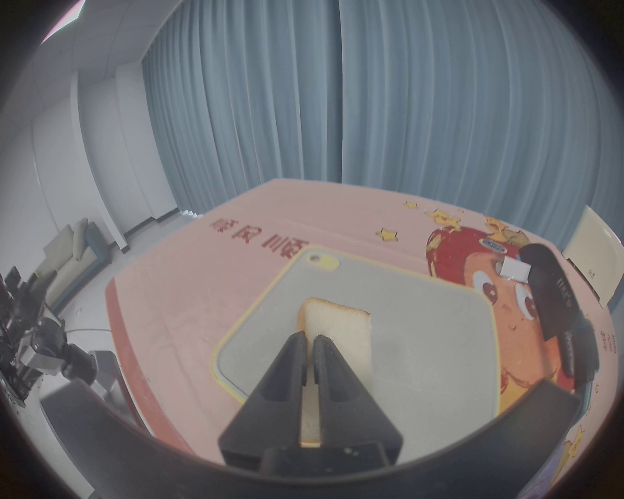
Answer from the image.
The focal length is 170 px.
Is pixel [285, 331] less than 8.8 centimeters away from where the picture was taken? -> no
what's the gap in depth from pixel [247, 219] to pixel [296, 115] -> 48.3 centimeters
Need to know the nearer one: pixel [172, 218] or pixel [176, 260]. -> pixel [176, 260]
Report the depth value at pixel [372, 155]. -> 79.6 centimeters
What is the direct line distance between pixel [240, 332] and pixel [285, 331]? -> 4.4 centimeters
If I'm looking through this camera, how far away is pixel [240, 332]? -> 14.5 centimeters
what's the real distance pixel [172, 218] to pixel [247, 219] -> 316.8 centimeters
